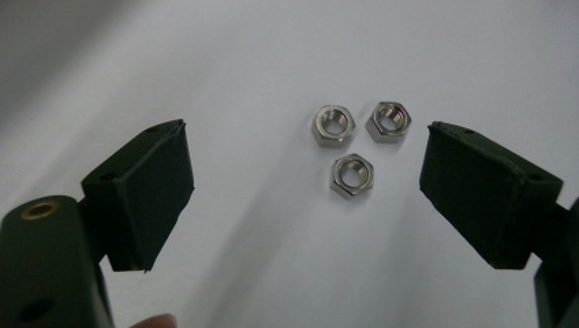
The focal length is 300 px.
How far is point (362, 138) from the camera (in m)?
0.172
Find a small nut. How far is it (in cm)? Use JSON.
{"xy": [388, 120], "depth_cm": 16.9}
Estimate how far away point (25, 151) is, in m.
0.162
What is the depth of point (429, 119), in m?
0.177
